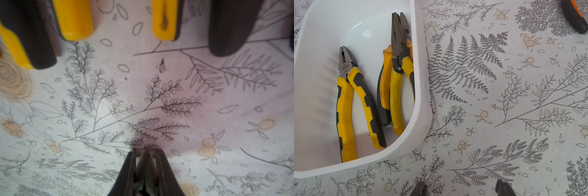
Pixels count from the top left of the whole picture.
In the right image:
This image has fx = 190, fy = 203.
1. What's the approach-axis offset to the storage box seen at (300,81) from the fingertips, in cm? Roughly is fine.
approx. 14 cm
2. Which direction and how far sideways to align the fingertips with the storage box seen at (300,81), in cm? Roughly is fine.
20 cm to the left
